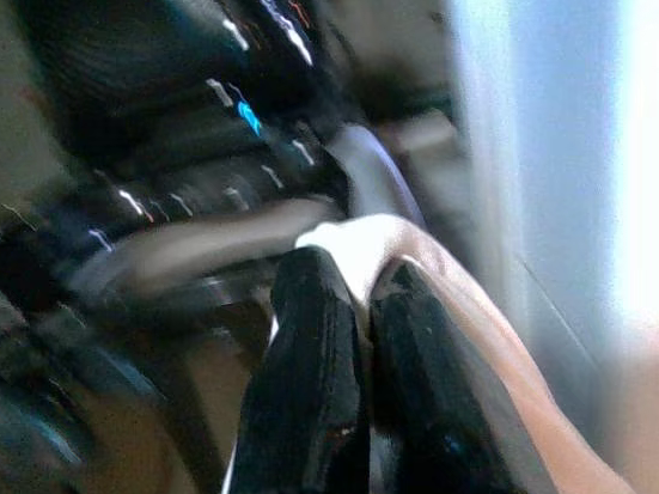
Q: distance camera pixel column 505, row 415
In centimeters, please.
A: around 6.2 centimeters
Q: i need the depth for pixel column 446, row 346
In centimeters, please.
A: around 6.6 centimeters
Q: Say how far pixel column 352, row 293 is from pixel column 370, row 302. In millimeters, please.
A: around 4 millimeters
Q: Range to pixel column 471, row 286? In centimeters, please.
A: around 10.9 centimeters
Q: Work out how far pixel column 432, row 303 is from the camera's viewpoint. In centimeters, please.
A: around 7.5 centimeters
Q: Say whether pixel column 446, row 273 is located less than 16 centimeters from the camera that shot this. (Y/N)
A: Y
